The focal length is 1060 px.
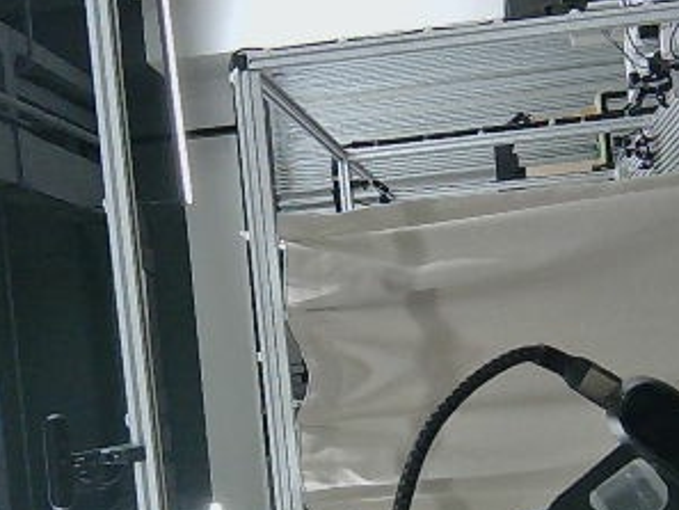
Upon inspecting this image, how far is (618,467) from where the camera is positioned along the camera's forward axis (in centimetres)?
34.2

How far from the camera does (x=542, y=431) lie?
190.5 centimetres

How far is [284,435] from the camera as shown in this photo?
1.97m

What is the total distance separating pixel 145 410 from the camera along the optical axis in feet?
4.56

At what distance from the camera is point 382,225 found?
1972 millimetres

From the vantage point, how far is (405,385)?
6.440 feet

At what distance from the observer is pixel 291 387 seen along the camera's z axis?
2.00 m

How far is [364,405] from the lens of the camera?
1.96 m
